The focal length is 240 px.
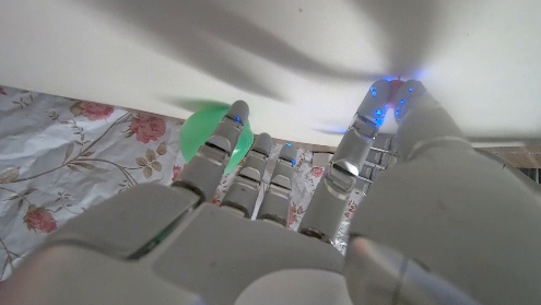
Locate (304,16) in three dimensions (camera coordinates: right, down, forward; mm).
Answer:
(14, -49, 98)

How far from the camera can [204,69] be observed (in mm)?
171

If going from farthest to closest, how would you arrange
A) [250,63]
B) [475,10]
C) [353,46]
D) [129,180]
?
[129,180]
[250,63]
[353,46]
[475,10]

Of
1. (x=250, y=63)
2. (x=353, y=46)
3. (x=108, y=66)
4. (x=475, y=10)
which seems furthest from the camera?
(x=108, y=66)

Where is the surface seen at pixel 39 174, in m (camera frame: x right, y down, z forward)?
(-0.371, 0.034, 0.431)

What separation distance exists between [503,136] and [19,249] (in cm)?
66.6

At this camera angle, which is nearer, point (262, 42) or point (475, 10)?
point (475, 10)

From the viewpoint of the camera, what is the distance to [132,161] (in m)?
0.490

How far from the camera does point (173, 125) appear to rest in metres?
0.532

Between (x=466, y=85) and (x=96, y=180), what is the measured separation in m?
0.538

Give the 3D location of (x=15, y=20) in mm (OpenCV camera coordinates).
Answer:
(-131, -63, 142)

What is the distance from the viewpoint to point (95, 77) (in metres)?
0.224

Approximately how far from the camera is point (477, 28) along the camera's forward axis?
88mm

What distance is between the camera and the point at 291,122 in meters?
0.299

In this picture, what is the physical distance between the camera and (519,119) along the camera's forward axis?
17.2cm

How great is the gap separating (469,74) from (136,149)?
0.520m

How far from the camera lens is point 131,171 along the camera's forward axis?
0.488 metres

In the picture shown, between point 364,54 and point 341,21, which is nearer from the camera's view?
point 341,21

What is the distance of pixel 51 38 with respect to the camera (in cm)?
16.0

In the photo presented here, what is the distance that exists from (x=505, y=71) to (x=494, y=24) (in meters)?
0.045

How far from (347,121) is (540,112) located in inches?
5.69

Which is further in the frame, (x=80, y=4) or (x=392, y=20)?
(x=80, y=4)

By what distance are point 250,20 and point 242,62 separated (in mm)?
45
